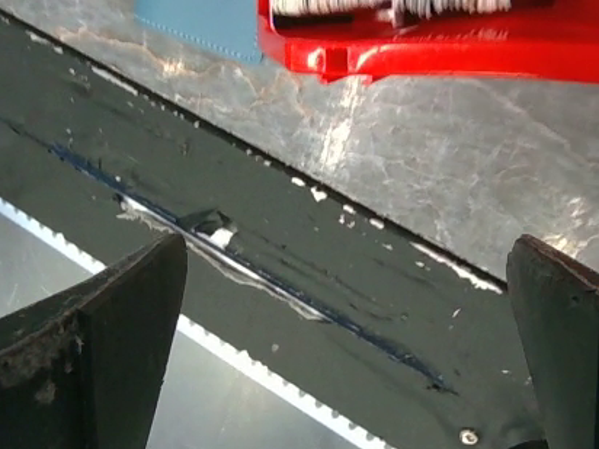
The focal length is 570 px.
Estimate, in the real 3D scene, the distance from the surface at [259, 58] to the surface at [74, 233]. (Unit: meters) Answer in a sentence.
A straight line from the surface at [259, 58] to the surface at [74, 233] would be 0.183 meters long.

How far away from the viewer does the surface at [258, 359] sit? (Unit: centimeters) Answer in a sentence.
The camera sees the surface at [258, 359] at a depth of 32.9 centimeters.

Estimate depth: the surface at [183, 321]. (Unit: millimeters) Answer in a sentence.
The surface at [183, 321] sits 346 millimeters from the camera.

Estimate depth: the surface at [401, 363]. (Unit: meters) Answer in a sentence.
The depth of the surface at [401, 363] is 0.284 meters.

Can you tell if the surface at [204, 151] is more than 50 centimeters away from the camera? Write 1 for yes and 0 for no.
0

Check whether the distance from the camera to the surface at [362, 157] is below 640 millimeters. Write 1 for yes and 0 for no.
1

